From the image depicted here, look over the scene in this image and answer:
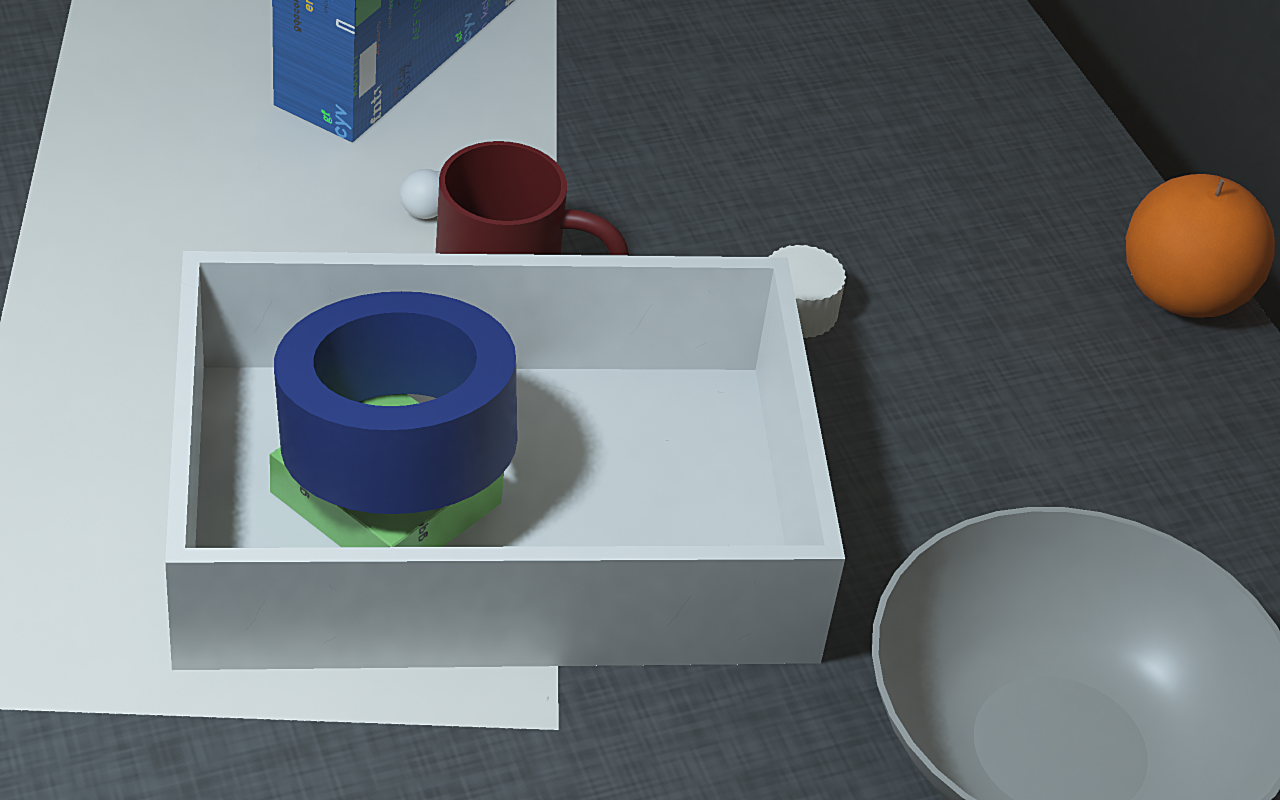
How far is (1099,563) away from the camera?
1.183m

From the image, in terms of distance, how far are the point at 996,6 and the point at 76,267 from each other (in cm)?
59.8

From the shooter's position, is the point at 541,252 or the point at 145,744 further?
the point at 541,252

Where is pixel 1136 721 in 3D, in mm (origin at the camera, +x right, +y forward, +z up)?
(231, 1163, -149)

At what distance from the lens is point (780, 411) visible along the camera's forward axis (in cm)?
123.4

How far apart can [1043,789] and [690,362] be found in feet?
0.985

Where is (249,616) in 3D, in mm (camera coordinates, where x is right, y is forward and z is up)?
(-174, 1114, -96)

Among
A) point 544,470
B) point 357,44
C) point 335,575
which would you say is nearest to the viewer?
point 335,575

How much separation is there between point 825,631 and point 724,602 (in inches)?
2.14

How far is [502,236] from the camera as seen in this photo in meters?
1.255

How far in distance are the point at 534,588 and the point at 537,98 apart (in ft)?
1.382

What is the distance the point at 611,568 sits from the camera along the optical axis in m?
1.112

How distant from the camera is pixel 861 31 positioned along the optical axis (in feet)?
5.002

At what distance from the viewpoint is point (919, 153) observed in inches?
56.99

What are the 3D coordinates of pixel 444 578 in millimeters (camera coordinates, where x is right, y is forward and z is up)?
(-87, 1107, -79)

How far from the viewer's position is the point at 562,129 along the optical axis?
1.432 m

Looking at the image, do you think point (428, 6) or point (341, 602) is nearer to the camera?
point (341, 602)

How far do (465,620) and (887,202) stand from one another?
1.367ft

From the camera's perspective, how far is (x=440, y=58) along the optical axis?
1.457 meters

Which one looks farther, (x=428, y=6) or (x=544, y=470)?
(x=428, y=6)

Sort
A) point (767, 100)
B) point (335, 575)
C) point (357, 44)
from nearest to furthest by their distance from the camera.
point (335, 575), point (357, 44), point (767, 100)

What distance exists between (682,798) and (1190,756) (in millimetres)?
235

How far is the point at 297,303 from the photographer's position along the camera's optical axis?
124.2cm
